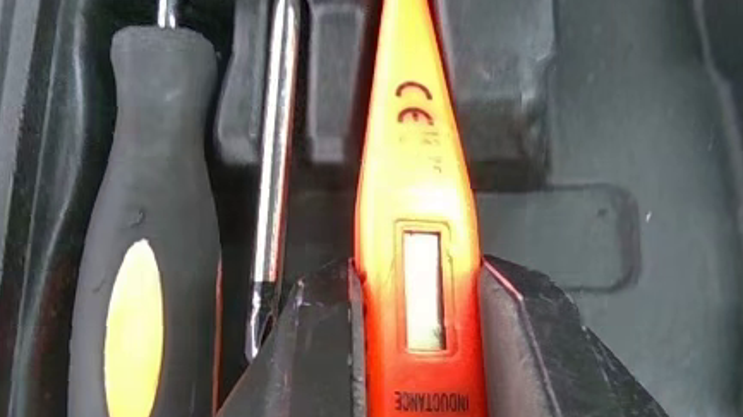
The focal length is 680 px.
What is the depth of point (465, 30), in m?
0.110
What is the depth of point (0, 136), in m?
0.111
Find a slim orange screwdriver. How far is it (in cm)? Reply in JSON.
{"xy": [416, 294], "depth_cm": 8.9}
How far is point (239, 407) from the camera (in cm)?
6.9
